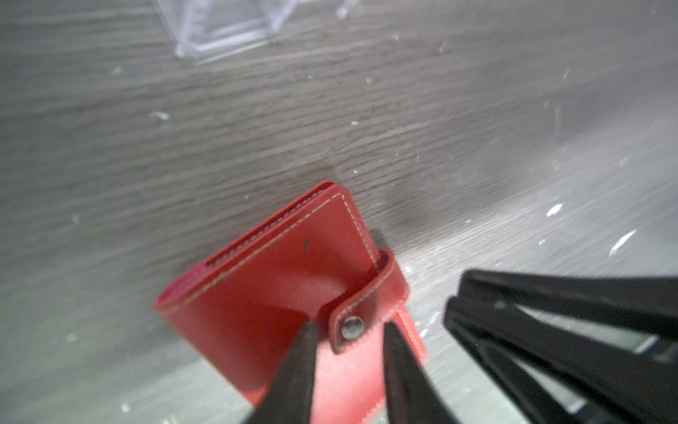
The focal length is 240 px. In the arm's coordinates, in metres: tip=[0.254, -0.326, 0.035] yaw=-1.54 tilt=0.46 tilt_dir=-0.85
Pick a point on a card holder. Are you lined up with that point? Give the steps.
Card holder: pixel (275, 286)
Where the gripper would land: (340, 338)
Error right in the picture ~ -0.024 m
Error up in the picture ~ 0.024 m
Picture right, in the arm's axes = (cos(yaw), sin(yaw)) = (cos(-1.54), sin(-1.54)) = (0.031, -1.000)
Picture up, in the arm's axes = (-sin(yaw), cos(yaw)) = (1.000, 0.031)
Move = error right * picture right + error up * picture up = -0.024 * (0.031, -1.000) + 0.024 * (1.000, 0.031) = (0.023, 0.025) m
New position = tip + move = (0.254, -0.326) + (0.023, 0.025) = (0.277, -0.301) m
Length of the move = sqrt(0.023**2 + 0.025**2) = 0.034 m
Lined up (within 0.02 m)? 0.034 >= 0.02, so no
